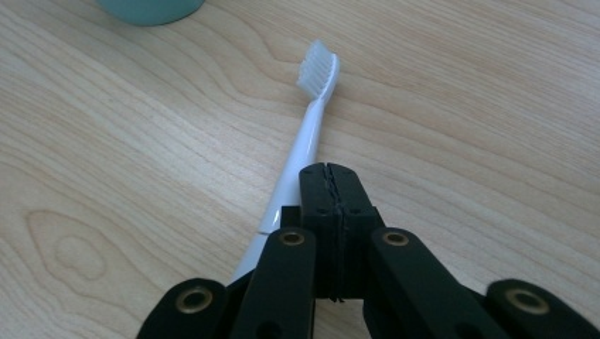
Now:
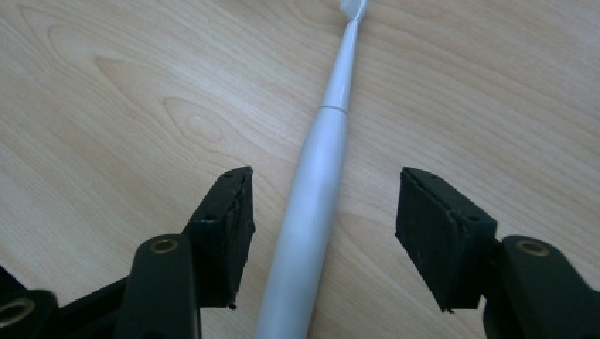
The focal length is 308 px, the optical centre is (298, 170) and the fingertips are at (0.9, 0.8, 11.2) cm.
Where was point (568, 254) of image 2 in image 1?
out of view
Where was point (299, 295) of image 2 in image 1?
out of view
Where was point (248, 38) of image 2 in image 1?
[159, 121]
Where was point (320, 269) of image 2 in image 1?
out of view
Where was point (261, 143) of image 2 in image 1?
[163, 281]
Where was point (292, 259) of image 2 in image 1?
out of view
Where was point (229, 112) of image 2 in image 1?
[121, 230]
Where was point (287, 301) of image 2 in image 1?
out of view
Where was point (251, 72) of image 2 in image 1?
[157, 169]
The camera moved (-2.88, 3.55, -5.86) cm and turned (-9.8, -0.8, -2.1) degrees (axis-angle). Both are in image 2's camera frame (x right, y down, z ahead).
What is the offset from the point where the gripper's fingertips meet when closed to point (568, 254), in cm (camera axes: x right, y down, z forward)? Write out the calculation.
Same point in image 1: out of view, so can't triangulate
Estimated depth ≈ 16.0 cm
Right of the camera ≈ 14.1 cm
Down from the camera ≈ 4.5 cm
Offset = (right, down, depth) - fingertips = (14.1, 4.5, 16.0) - (0.9, 0.8, 11.2) = (13.2, 3.7, 4.8) cm
Between the fingers? no
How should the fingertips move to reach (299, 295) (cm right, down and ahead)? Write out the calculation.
Same point in image 1: out of view, so can't triangulate
Estimated depth ≈ 14.8 cm
Right of the camera = (x - centre x) * depth / focal length = (299 - 298) * 14.8 / 308 = 0.0 cm
Down from the camera = (y - centre y) * depth / focal length = (295 - 170) * 14.8 / 308 = 6.0 cm
Offset = (right, down, depth) - fingertips = (0.0, 6.0, 14.8) - (0.9, 0.8, 11.2) = (-0.9, 5.2, 3.6) cm
Between the fingers? no
